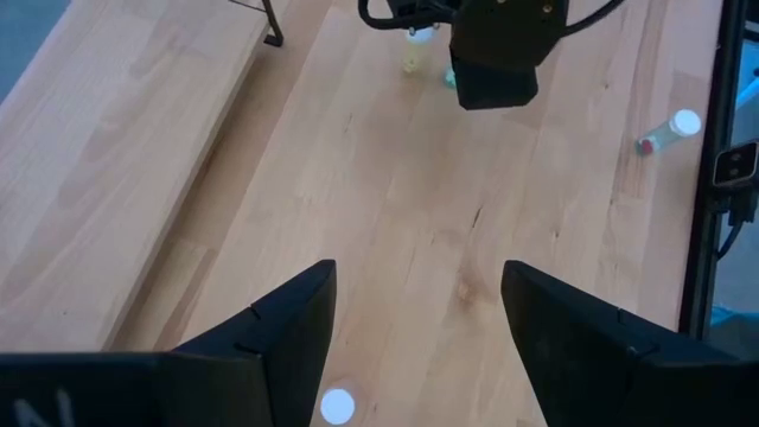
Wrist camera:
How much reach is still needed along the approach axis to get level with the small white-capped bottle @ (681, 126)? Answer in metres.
approx. 0.291 metres
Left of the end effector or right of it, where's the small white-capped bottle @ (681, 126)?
right
